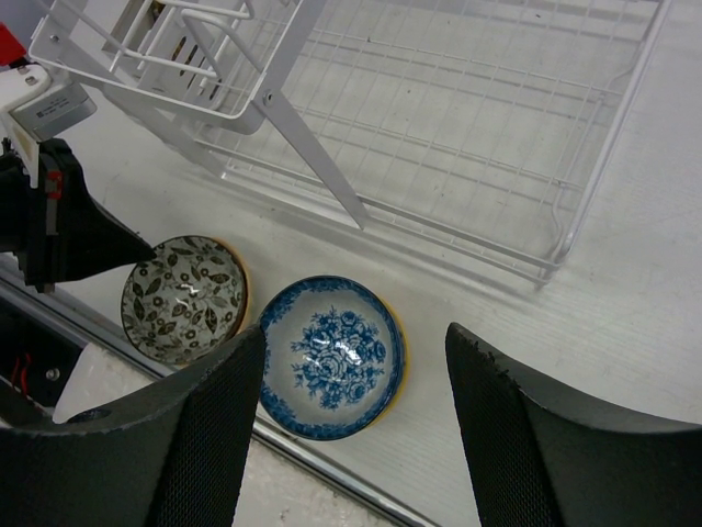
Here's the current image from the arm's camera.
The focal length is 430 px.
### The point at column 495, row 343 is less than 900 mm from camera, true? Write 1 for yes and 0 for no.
1

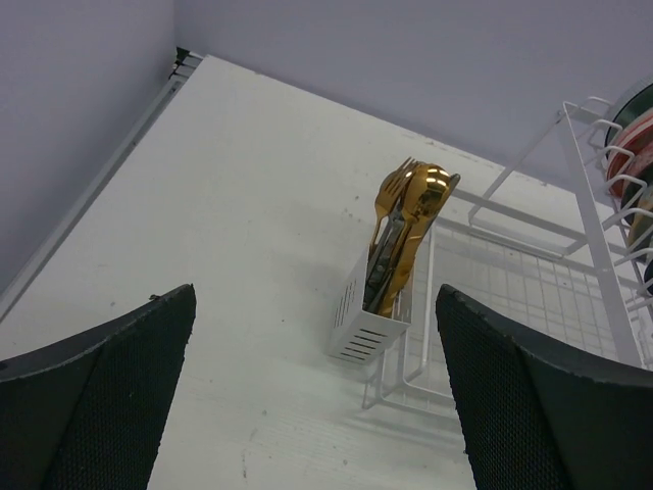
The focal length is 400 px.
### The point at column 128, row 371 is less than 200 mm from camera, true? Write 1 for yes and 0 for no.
1

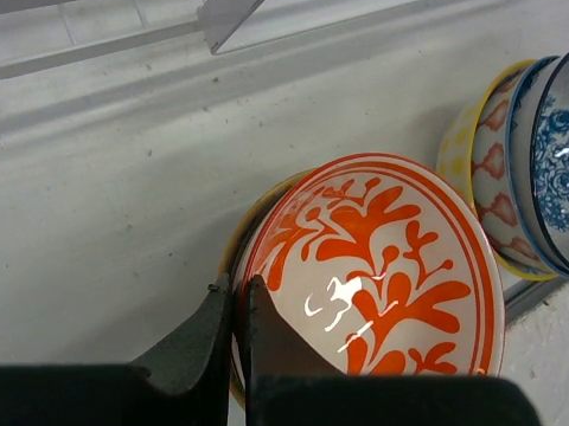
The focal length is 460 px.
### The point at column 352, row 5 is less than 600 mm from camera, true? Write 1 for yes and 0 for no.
1

